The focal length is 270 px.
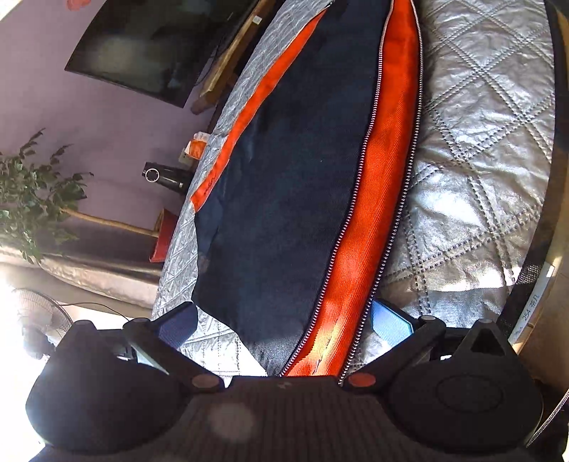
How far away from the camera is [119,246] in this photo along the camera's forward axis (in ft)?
4.33

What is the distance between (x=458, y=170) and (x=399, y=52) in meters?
0.11

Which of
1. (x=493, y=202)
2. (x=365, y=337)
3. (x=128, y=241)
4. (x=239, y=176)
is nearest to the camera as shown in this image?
(x=493, y=202)

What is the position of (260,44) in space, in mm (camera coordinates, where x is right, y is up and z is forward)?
(-55, 472, 504)

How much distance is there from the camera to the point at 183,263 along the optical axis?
1.610 ft

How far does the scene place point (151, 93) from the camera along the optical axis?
0.92 m

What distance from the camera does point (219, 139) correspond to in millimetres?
500

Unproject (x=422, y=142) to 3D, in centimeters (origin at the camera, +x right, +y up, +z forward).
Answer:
(8.6, 6.2, 14.0)

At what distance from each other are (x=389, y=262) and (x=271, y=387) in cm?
11.0

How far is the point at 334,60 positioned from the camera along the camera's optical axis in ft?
0.72

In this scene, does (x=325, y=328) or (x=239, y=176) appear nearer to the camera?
(x=325, y=328)

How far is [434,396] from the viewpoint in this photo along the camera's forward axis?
0.05 metres

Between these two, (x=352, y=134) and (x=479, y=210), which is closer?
(x=479, y=210)

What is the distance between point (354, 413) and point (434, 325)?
0.186 ft

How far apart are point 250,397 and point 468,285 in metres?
0.11

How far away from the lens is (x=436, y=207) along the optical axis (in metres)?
0.13

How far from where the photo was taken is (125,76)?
0.82 meters

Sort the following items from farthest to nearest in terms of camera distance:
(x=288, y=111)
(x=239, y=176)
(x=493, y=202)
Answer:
(x=239, y=176) → (x=288, y=111) → (x=493, y=202)

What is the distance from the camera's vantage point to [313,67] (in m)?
0.25

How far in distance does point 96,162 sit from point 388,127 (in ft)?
4.94

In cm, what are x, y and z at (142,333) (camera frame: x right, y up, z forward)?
(-5.1, -3.3, 8.2)

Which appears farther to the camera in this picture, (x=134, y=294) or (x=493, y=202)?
(x=134, y=294)

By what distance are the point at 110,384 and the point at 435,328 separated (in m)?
0.11
